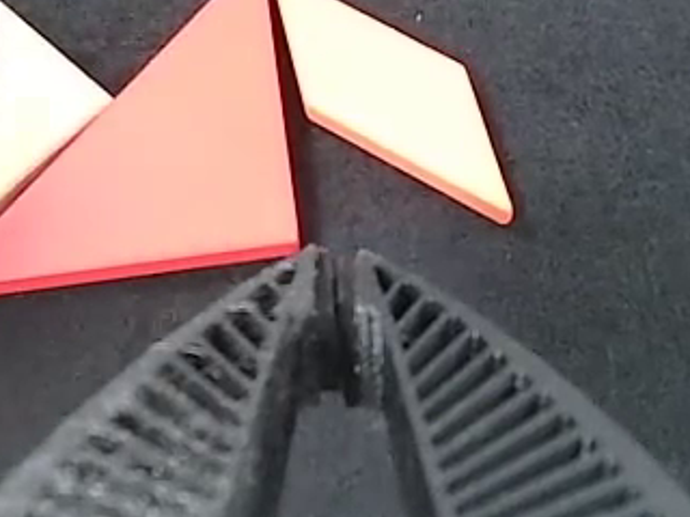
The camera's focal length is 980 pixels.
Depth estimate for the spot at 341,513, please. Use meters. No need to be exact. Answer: 0.19 m
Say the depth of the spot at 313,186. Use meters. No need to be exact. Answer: 0.21 m
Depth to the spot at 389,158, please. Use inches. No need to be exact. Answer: 8 in
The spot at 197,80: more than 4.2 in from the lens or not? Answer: yep
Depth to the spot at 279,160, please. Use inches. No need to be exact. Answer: 8 in
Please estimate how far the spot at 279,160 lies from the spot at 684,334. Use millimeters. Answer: 89 mm
